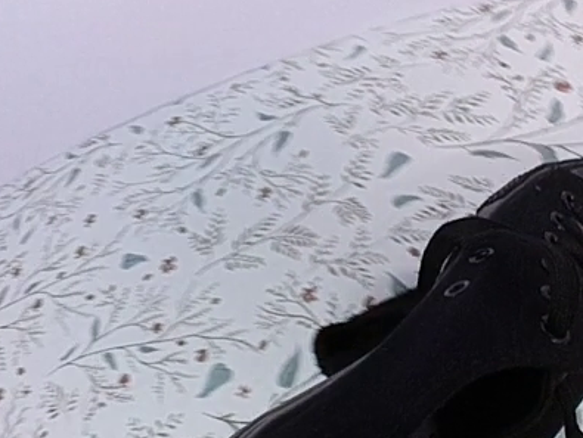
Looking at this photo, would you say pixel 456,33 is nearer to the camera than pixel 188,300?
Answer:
no
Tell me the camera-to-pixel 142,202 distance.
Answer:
about 504 millimeters
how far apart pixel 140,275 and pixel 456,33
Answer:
about 395 millimeters
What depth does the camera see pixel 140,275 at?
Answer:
about 449 millimeters
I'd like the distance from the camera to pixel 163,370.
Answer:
about 384 millimeters
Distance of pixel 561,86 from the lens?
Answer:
about 397 millimeters
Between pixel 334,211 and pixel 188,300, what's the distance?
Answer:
about 142 millimeters
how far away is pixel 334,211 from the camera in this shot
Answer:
about 409 millimeters
